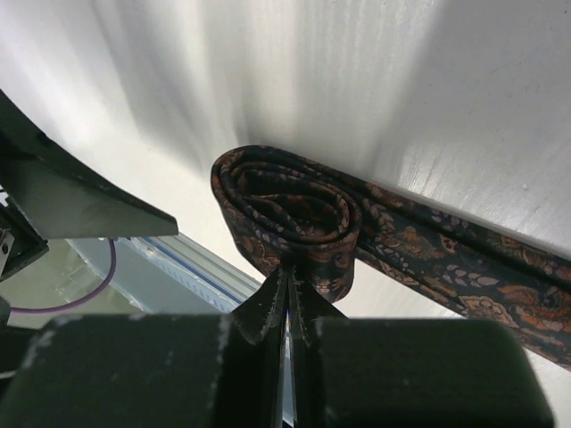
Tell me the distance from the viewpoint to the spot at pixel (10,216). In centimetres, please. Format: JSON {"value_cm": 35.7}
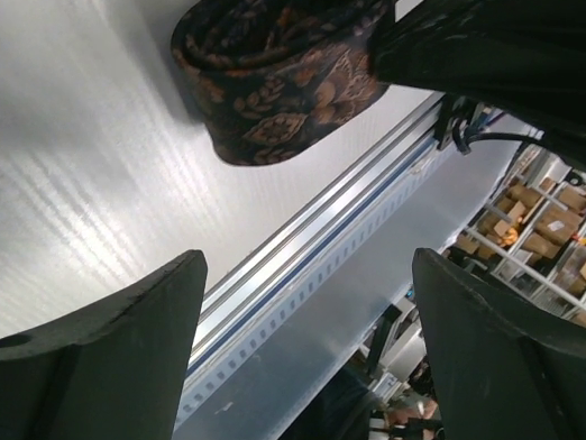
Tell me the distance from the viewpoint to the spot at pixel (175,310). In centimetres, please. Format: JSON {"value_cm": 12.2}
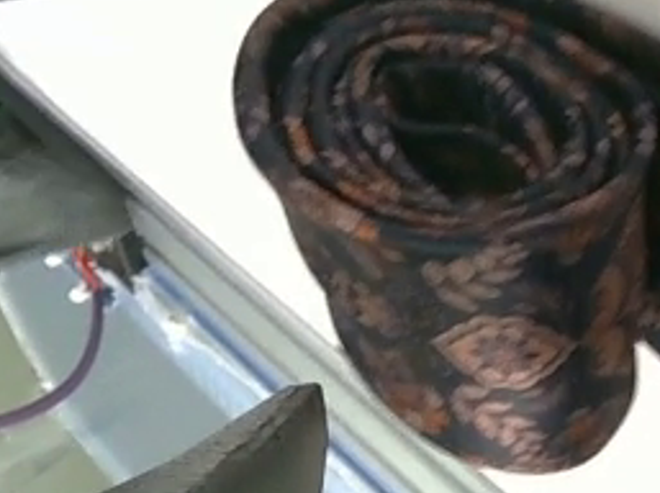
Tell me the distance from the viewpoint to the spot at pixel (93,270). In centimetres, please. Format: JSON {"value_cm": 55.4}
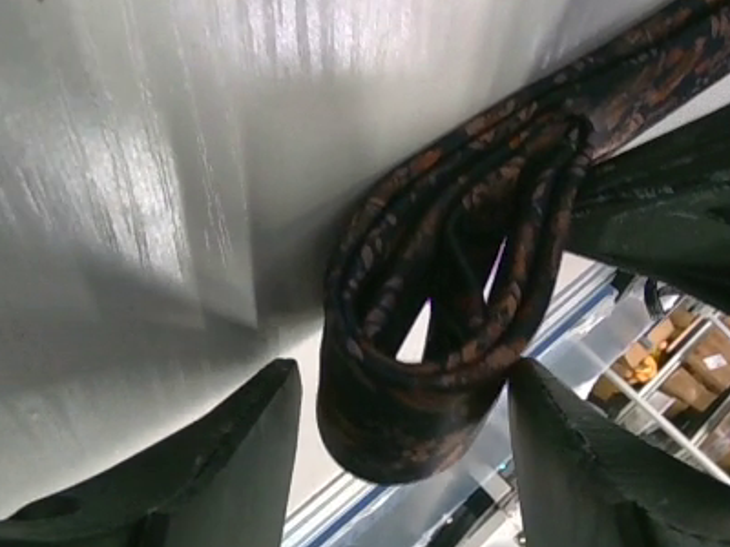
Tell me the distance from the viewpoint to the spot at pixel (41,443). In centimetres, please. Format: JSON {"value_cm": 11.4}
